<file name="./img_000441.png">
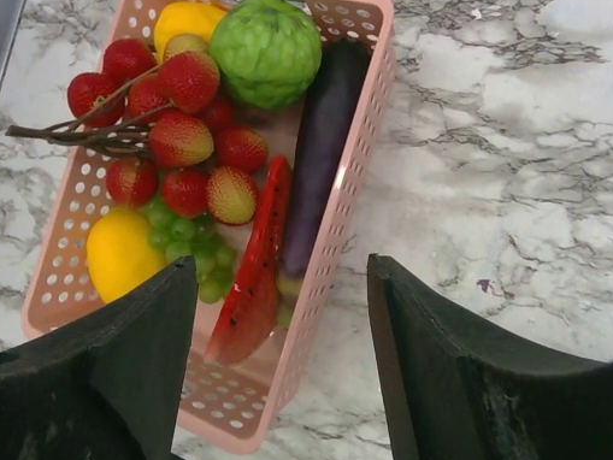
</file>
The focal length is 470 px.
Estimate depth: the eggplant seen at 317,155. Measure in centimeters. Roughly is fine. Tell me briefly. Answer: It's roughly 32 cm from the lens.
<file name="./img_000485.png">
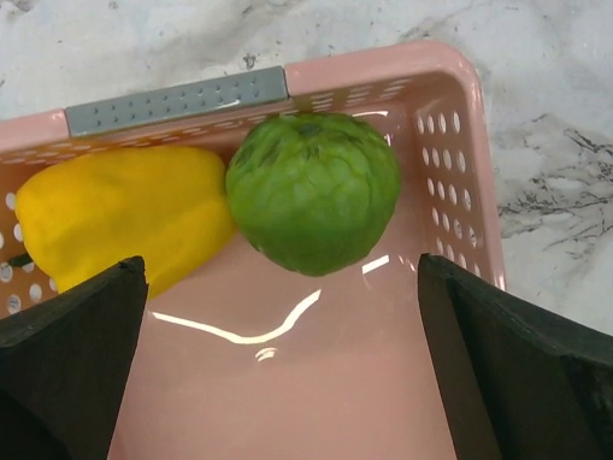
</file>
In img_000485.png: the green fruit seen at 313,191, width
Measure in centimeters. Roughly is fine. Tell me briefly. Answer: 7 cm wide.
